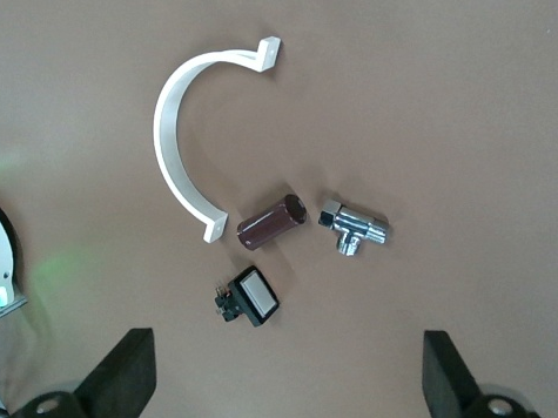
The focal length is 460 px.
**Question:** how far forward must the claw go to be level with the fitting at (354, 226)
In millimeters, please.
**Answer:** 221

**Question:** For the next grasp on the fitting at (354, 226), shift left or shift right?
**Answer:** right

